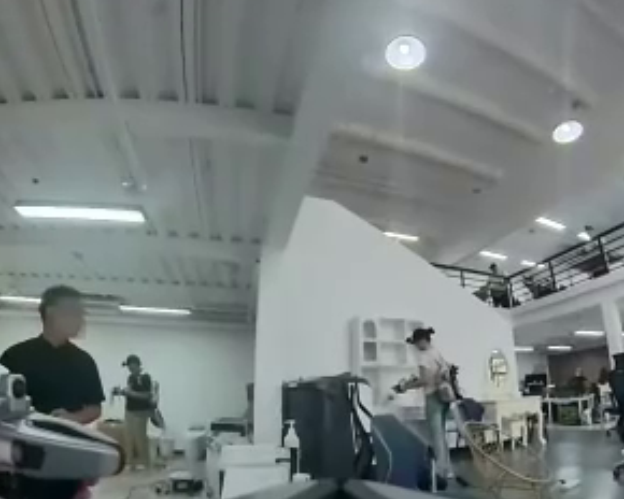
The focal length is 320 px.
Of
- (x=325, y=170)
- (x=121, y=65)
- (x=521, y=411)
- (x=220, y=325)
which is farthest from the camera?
(x=325, y=170)

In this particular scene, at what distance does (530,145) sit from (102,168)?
7451 mm

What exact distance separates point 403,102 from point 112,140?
193.46 inches

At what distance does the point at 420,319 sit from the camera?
4.17 meters

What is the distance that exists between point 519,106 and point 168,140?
6.13 metres

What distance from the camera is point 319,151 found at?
6.595 ft

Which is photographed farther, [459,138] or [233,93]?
[459,138]

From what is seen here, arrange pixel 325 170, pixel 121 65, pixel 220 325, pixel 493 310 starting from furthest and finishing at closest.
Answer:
pixel 325 170, pixel 220 325, pixel 493 310, pixel 121 65

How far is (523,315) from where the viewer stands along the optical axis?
19.867ft

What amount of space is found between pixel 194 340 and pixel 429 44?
20.063 feet

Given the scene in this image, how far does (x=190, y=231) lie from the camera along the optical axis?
3.47 meters

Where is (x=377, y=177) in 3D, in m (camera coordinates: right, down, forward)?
(1.476, -1.680, 7.432)

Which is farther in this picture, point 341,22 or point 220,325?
point 220,325

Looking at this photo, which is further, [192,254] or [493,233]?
[493,233]

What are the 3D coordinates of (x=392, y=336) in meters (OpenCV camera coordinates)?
(1.029, 1.094, 3.927)

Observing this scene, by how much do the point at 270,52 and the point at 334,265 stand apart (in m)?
2.79

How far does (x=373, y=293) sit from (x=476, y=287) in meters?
4.21

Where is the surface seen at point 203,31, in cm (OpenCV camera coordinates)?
(-55.6, -112.2, 154.1)

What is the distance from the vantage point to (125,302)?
501.1 cm

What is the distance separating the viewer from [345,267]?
4147 millimetres

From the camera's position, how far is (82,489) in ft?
0.62

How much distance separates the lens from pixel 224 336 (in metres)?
5.48

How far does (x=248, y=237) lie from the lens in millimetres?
3651
